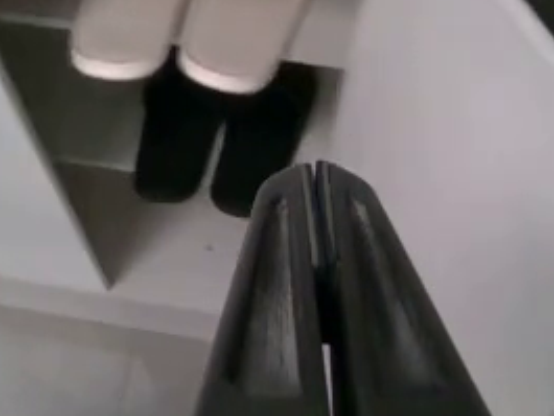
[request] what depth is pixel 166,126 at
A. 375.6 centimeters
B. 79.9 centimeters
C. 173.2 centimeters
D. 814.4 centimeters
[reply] B
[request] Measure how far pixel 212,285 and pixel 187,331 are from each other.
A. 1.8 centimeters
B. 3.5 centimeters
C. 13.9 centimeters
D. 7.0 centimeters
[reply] C
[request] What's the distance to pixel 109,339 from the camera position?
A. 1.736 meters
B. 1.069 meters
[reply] B
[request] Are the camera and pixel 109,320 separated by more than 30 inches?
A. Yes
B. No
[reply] A
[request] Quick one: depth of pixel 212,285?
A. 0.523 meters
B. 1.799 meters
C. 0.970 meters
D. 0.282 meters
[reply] C
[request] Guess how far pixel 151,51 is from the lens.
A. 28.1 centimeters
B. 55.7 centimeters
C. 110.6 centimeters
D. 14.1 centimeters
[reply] B
